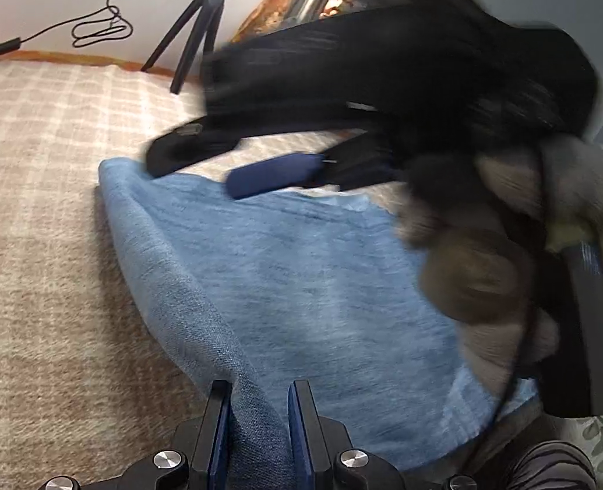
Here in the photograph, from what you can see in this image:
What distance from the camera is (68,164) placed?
0.231 m

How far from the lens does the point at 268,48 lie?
0.286ft

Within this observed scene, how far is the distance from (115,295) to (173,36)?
470 millimetres

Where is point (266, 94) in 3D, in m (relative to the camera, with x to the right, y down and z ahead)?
(-0.009, -0.043, 0.095)

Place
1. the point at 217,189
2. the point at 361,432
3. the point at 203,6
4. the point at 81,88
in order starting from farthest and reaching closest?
the point at 203,6 > the point at 81,88 > the point at 217,189 > the point at 361,432

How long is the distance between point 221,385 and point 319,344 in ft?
0.341

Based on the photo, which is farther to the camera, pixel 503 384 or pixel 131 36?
pixel 131 36

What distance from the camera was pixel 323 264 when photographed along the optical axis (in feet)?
0.877

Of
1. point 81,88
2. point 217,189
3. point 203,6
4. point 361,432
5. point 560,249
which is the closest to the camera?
point 560,249

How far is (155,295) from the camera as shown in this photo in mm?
135

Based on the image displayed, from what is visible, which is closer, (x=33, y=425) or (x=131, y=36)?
(x=33, y=425)

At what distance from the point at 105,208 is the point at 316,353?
0.168 m

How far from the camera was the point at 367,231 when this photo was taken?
0.341m

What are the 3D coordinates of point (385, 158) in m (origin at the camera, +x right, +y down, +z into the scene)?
(0.039, -0.040, 0.159)

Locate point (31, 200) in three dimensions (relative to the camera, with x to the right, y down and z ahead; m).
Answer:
(-0.177, -0.037, 0.189)

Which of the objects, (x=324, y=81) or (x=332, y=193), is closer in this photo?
(x=324, y=81)

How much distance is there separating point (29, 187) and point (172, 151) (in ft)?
0.484

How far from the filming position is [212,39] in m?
0.442

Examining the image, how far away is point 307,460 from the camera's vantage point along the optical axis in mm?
76

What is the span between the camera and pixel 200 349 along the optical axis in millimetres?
119

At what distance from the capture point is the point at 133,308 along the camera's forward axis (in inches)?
6.86

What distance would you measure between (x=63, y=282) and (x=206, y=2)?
0.453 meters

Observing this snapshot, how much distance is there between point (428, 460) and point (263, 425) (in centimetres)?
12.2
